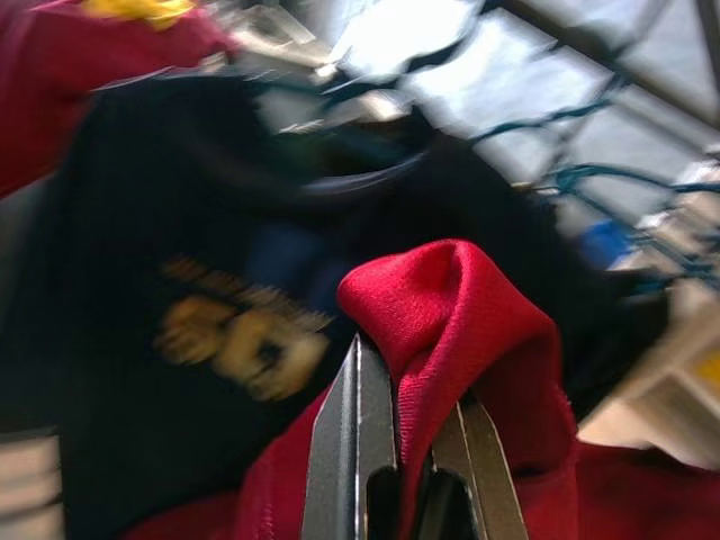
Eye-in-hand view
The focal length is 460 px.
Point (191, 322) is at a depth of 12.3 inches.
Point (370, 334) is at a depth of 3.5 inches.
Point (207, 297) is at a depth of 11.5 inches.
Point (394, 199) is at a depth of 8.8 inches.
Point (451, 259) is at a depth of 3.7 inches.
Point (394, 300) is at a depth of 3.5 inches.
